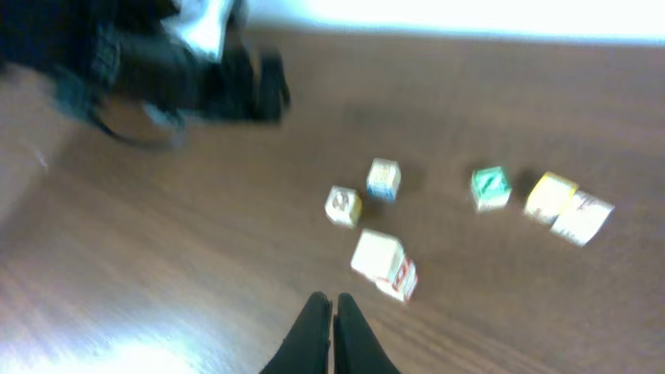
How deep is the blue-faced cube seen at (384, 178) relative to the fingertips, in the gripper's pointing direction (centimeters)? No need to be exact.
I'd say 29 cm.
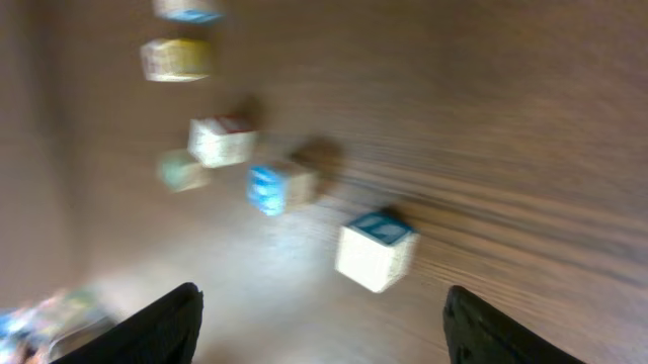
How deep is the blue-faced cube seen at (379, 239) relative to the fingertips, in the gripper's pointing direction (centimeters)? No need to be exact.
I'd say 8 cm.
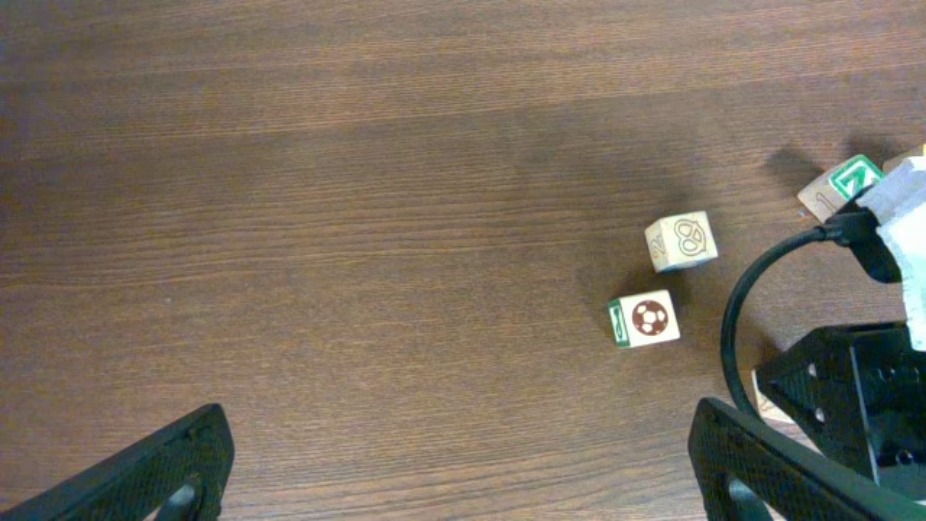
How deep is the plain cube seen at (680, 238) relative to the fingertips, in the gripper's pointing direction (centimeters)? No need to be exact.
I'd say 20 cm.
